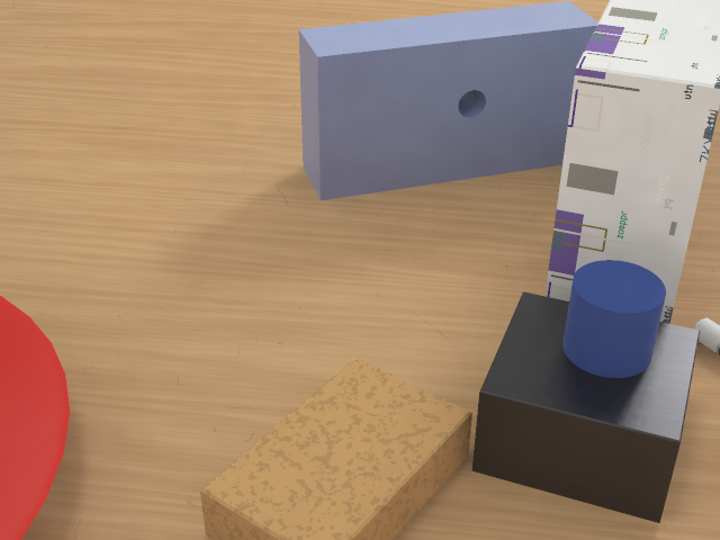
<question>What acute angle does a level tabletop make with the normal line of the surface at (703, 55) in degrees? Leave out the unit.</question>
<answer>90</answer>
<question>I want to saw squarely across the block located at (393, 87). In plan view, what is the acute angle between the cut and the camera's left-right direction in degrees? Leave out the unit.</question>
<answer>73</answer>
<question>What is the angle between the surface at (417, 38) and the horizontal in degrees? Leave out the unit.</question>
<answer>0</answer>
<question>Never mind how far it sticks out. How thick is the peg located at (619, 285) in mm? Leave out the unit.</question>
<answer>29</answer>
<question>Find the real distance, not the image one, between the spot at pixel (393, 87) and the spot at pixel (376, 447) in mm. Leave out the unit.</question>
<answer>200</answer>
